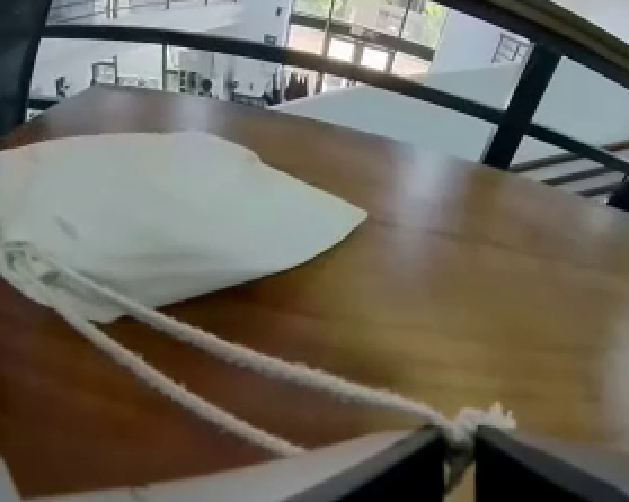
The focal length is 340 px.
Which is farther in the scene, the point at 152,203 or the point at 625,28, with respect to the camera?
the point at 625,28

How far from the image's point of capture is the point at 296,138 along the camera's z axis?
1.511 ft

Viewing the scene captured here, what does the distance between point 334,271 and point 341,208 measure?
8.1 centimetres

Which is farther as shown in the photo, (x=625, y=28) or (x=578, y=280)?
(x=625, y=28)

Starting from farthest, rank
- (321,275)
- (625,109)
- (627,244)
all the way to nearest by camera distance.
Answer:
(625,109) → (627,244) → (321,275)

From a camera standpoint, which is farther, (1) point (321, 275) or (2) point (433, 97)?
(2) point (433, 97)

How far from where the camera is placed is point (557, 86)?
5.888 ft

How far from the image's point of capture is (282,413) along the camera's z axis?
19.8cm

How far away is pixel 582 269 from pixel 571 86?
7.632 feet

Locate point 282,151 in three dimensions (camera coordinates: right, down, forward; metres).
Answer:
(-0.041, -0.119, 0.429)

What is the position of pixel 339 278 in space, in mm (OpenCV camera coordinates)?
(19, 22, 281)

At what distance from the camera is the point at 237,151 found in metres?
0.369

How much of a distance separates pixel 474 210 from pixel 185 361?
1.107 ft

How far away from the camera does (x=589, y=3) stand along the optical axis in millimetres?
2869

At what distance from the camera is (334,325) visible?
246 mm

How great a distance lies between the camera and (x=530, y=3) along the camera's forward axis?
1.378ft

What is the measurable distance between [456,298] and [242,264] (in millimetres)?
174

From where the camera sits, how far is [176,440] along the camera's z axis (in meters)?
0.185

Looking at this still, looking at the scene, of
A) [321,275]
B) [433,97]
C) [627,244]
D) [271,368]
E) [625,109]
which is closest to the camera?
[271,368]

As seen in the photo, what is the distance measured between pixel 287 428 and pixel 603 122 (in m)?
2.841

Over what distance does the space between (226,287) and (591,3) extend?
531.9 cm

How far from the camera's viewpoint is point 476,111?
604 mm

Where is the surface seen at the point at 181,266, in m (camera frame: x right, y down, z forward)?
(-0.095, 0.011, 0.259)
